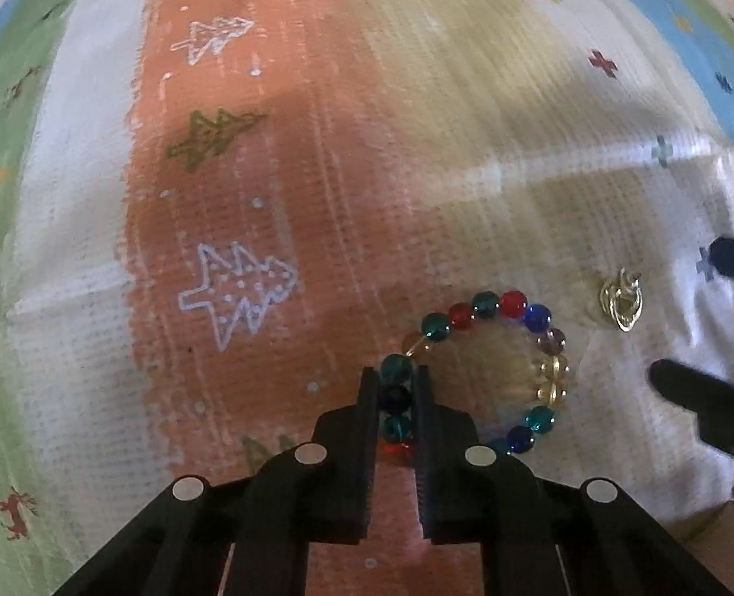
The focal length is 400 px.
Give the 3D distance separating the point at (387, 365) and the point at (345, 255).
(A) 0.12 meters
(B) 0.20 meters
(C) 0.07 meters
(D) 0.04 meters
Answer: (D) 0.04 meters
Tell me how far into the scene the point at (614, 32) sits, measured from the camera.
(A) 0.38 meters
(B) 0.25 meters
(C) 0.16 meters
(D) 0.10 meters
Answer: (C) 0.16 meters
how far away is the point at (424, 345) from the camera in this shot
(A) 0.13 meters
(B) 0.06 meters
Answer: (A) 0.13 meters
